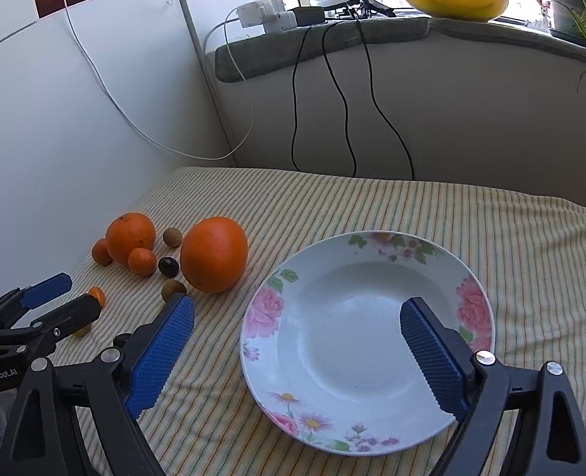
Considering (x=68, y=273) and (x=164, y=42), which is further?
(x=164, y=42)

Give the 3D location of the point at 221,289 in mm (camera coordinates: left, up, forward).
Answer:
(65, -47, 251)

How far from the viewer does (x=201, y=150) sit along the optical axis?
1.873 ft

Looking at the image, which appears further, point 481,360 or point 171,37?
point 171,37

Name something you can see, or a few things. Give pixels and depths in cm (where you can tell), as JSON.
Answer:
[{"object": "white flowered plate", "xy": [366, 335], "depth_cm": 20.1}, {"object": "power strip", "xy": [266, 15], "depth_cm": 38.1}, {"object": "yellow bowl", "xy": [453, 2]}]

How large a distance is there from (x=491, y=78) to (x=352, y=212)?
0.305 meters

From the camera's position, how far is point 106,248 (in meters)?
0.341

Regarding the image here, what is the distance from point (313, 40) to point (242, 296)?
1.300ft

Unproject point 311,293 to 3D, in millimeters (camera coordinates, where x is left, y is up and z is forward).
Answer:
(-15, -46, 231)

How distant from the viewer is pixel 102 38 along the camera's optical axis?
29.6cm

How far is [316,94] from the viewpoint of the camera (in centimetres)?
43.3

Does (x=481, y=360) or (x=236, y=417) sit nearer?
(x=481, y=360)

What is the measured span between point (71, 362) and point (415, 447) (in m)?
0.350

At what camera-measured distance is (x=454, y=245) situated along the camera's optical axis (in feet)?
0.800

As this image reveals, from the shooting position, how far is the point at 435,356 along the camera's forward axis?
78 mm

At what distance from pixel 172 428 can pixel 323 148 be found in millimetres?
487

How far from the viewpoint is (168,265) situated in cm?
29.7

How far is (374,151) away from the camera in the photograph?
1.543 ft
